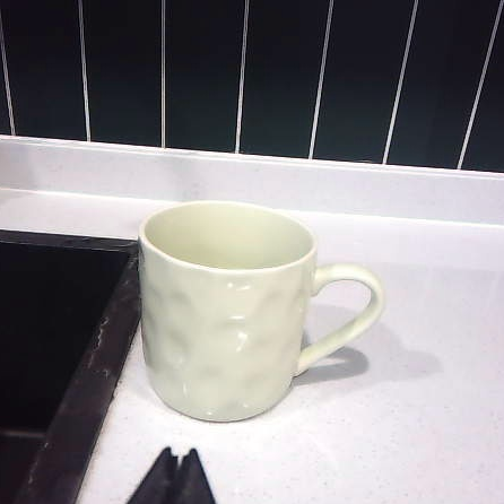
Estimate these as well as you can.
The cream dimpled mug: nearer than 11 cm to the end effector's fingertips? no
